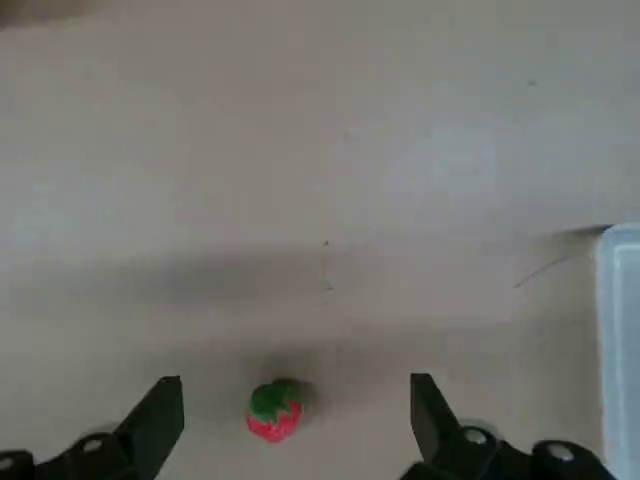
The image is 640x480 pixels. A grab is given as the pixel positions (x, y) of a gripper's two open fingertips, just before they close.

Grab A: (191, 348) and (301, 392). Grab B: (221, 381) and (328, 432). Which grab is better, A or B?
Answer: B

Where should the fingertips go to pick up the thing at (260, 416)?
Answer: [[234, 393], [315, 421]]

